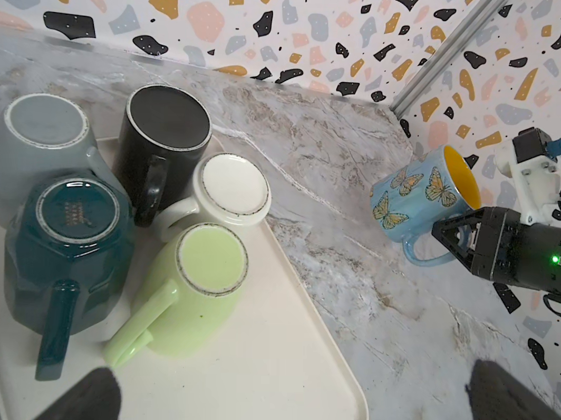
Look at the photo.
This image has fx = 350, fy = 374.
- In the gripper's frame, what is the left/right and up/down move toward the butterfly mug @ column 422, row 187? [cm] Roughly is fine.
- right: 15 cm; down: 10 cm
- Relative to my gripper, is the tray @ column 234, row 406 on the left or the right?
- left
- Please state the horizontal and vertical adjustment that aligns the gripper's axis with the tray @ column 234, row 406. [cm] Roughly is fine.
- left: 5 cm; down: 22 cm
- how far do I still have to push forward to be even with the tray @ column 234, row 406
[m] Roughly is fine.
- 0.13 m
